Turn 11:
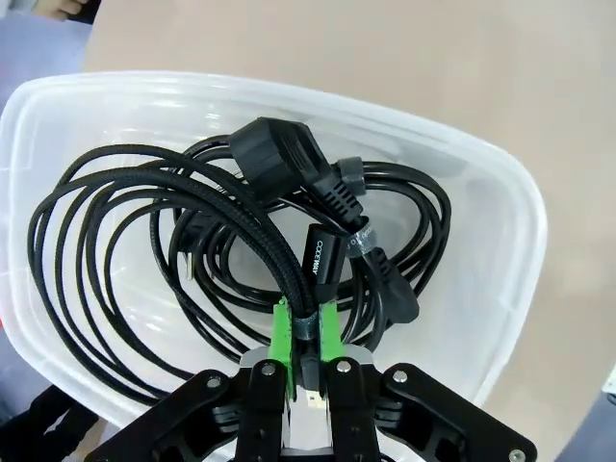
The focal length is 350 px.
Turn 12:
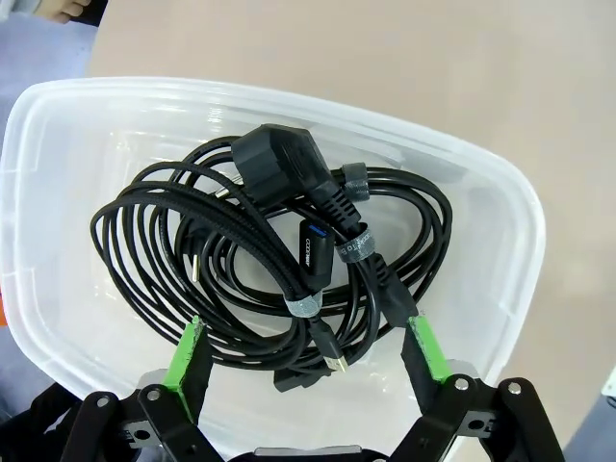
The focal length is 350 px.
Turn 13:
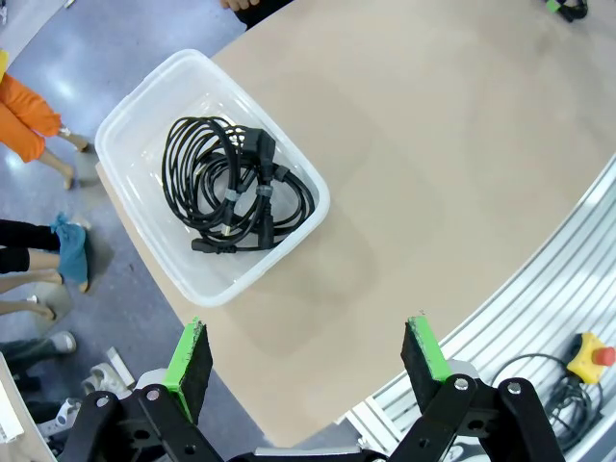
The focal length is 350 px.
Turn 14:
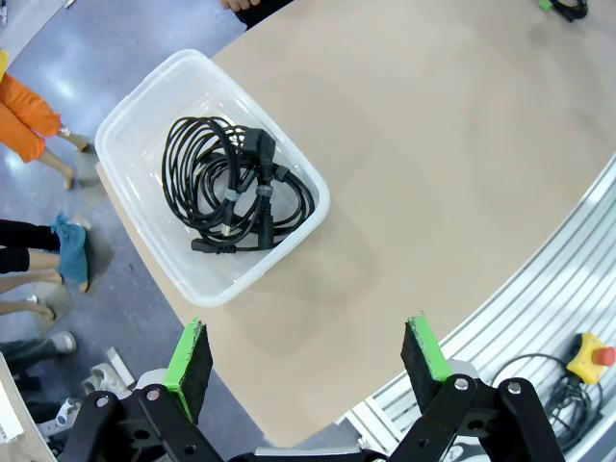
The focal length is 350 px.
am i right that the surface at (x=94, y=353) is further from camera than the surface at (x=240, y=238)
yes

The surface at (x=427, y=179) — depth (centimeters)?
Somewhere near 47.4 centimetres.

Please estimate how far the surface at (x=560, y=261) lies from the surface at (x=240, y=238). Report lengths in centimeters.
It's about 59.4 centimetres.

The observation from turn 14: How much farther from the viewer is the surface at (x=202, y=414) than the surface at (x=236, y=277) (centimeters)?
My estimate is 86.5 centimetres.

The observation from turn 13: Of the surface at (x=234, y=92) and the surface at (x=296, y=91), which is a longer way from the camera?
The surface at (x=296, y=91) is further.

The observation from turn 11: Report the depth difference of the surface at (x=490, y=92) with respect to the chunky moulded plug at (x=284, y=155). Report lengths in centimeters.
7.2 centimetres more distance.

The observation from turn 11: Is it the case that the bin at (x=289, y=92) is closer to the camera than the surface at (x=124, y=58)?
yes

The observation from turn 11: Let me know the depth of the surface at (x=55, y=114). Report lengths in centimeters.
18.8 centimetres or so.

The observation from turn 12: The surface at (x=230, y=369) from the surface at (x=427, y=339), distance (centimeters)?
19.1 centimetres or so.

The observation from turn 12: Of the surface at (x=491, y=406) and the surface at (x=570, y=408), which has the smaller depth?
Going with the surface at (x=491, y=406).

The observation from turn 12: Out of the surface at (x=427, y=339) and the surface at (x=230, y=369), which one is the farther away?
The surface at (x=230, y=369) is the farther one.

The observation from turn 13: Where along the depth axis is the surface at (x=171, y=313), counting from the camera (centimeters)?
Roughly 143.2 centimetres.

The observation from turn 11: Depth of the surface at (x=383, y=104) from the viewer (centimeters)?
Its depth is about 23.4 centimetres.

